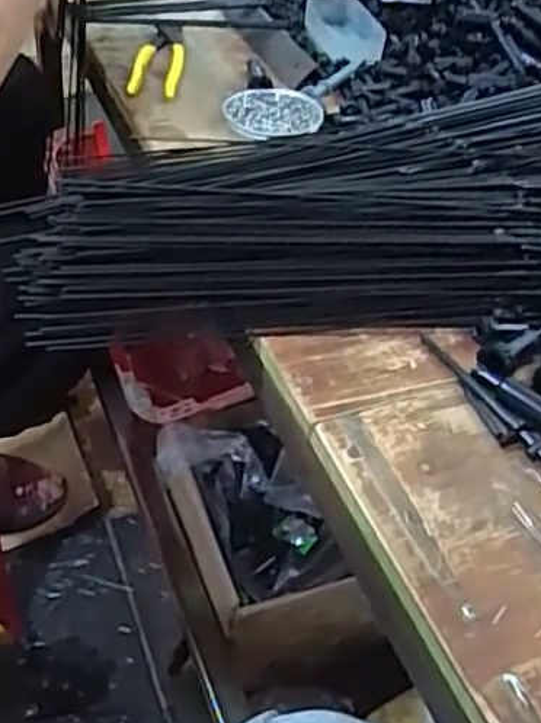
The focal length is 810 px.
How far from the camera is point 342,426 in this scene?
0.48m

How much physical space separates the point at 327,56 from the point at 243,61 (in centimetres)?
8.6

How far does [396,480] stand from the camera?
0.46 metres

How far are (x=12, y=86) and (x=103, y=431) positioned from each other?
63.9 cm

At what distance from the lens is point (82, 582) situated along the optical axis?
1210mm

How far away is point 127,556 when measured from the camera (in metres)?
1.24

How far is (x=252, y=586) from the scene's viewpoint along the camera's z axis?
1.00 m

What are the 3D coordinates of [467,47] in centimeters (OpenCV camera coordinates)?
(20.2, -32.2, 80.8)

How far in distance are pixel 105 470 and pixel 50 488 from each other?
0.21 metres

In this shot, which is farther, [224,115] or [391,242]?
[224,115]

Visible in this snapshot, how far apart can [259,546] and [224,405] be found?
0.592 ft

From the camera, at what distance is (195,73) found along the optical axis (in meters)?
0.77

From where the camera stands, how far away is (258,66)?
0.76 meters

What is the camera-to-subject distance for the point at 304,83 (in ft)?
2.51

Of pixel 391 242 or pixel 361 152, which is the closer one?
pixel 391 242

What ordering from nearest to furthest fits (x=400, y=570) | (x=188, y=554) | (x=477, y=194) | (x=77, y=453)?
(x=400, y=570), (x=477, y=194), (x=188, y=554), (x=77, y=453)

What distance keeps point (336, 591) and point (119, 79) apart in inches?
24.40

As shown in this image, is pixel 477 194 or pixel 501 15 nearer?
pixel 477 194

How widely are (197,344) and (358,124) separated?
2.154 feet

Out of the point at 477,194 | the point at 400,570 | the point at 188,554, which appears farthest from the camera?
the point at 188,554

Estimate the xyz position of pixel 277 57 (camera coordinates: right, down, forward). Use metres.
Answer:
(0.006, -0.301, 0.783)

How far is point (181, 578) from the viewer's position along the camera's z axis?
1.06m

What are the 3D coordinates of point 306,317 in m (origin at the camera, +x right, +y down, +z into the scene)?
(0.023, -0.029, 0.529)
